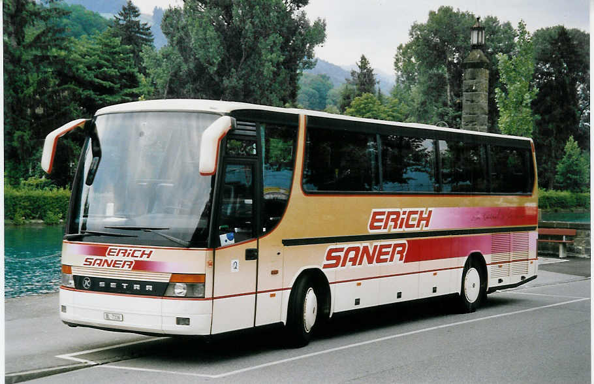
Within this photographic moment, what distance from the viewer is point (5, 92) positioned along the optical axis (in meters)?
44.6

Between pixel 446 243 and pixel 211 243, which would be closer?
pixel 211 243

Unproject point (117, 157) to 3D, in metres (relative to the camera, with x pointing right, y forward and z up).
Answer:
(-2.15, 9.89, 0.42)

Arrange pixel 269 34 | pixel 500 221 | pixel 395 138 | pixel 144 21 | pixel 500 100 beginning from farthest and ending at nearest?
pixel 144 21, pixel 269 34, pixel 500 100, pixel 500 221, pixel 395 138

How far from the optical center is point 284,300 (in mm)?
10648

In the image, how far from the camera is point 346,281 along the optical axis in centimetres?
1195

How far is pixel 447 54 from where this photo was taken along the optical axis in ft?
252

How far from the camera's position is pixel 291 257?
35.5 feet

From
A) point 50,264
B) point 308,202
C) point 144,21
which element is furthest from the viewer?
point 144,21

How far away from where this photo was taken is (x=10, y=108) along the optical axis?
45000 mm

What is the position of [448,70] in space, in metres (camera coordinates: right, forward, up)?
(13.99, 76.06, 11.22)

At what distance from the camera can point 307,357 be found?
10117 mm

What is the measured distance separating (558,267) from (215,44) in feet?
98.6

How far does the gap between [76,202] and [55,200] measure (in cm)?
3085

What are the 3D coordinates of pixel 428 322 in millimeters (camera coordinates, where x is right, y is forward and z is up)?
(2207, 13844, -2185)

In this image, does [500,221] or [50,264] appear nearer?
[500,221]

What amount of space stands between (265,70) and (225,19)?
5789 mm

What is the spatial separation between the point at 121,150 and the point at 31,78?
37890 mm

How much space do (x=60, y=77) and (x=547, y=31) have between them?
3901 cm

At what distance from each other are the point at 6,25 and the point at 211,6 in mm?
13016

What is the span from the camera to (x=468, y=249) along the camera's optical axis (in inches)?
598

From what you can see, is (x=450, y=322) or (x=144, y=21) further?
(x=144, y=21)

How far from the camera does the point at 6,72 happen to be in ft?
145
